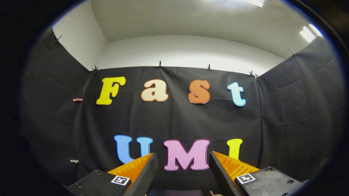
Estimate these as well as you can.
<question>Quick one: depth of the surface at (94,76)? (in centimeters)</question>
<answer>91.1 centimeters</answer>
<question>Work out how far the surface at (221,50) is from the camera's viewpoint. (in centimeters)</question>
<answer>143.2 centimeters</answer>
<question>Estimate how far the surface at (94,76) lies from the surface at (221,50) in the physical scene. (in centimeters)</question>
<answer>175.1 centimeters</answer>
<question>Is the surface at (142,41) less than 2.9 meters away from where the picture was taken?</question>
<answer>yes</answer>
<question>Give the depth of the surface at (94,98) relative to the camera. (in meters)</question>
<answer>0.819 meters</answer>
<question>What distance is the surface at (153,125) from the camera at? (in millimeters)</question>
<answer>747 millimeters</answer>
